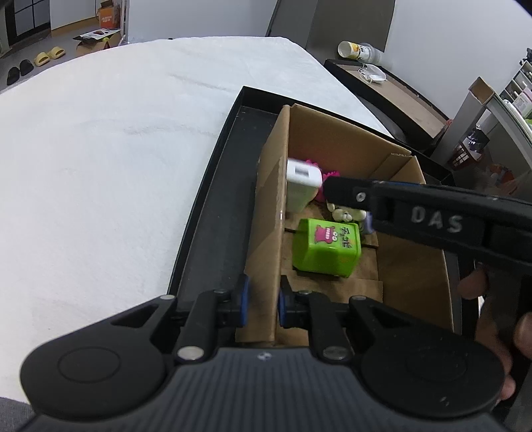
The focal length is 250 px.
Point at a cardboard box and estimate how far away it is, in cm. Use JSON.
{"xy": [401, 273], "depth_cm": 20.2}
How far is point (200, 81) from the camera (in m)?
0.359
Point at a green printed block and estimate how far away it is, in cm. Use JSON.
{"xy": [324, 246], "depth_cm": 19.2}
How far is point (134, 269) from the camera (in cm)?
19.5
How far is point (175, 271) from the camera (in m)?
0.176
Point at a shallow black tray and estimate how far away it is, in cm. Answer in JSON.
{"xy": [213, 249], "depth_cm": 22.3}
